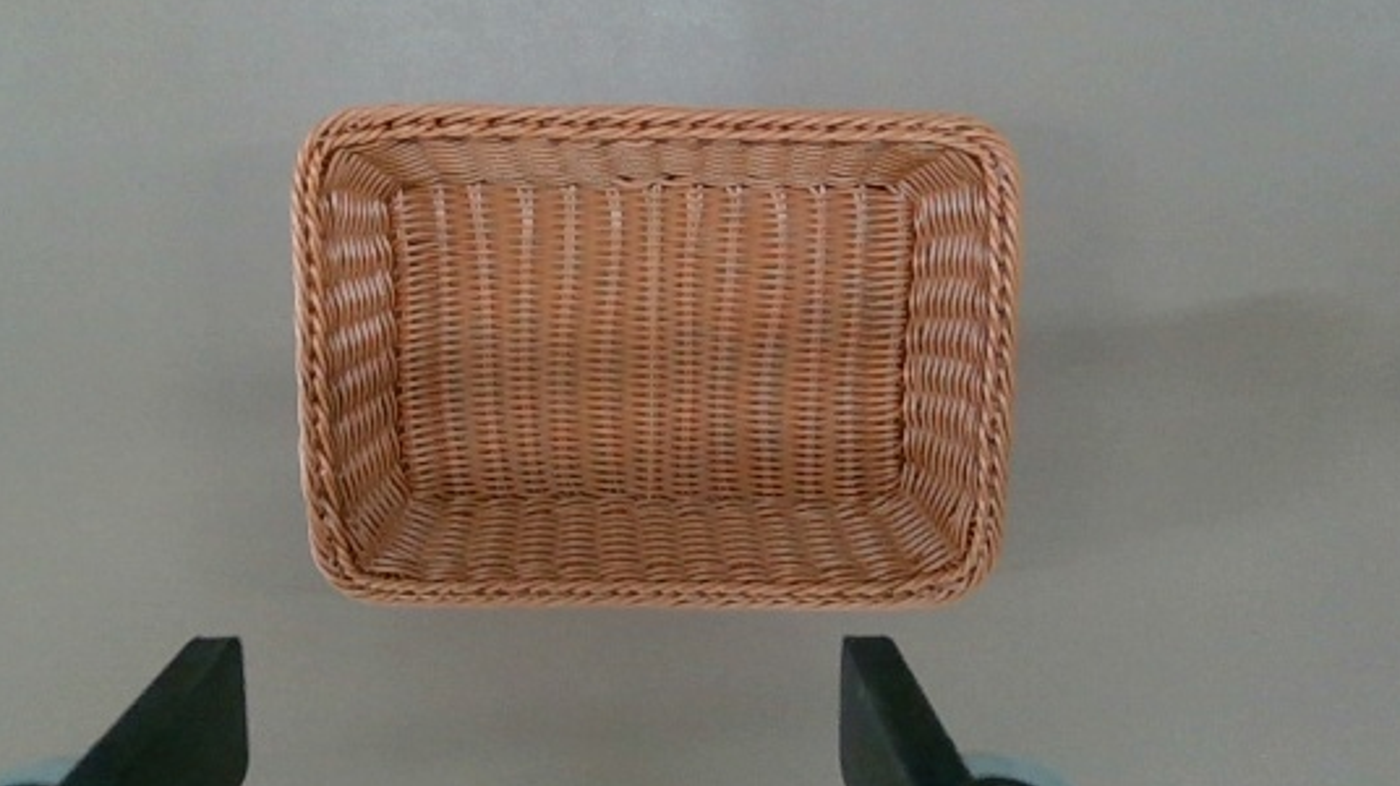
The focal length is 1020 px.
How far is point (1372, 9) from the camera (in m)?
0.525
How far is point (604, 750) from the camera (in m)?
0.579
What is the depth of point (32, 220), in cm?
53.5
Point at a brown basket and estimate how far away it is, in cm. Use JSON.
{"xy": [633, 356], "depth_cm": 54.4}
